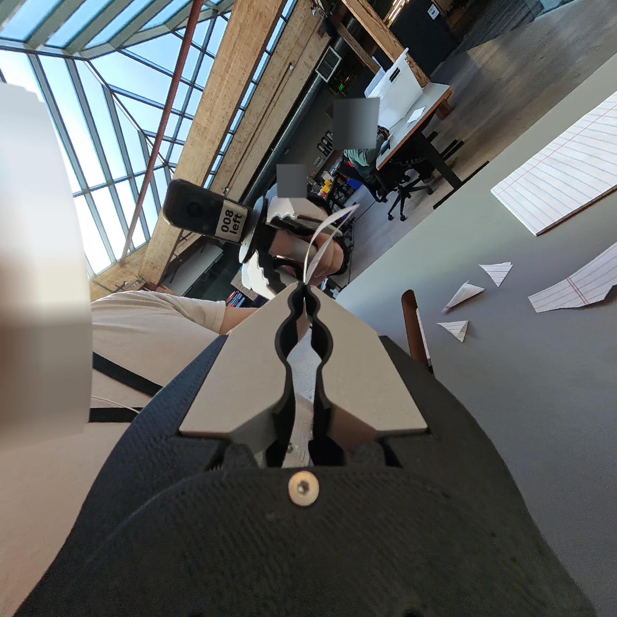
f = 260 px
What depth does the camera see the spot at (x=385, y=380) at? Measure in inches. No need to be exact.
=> 3
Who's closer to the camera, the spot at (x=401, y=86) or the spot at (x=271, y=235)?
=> spot at (x=271, y=235)
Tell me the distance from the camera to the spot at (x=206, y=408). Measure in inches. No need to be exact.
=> 3
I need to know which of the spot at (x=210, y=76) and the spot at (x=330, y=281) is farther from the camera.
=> spot at (x=210, y=76)
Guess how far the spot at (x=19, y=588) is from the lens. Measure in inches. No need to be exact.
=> 7
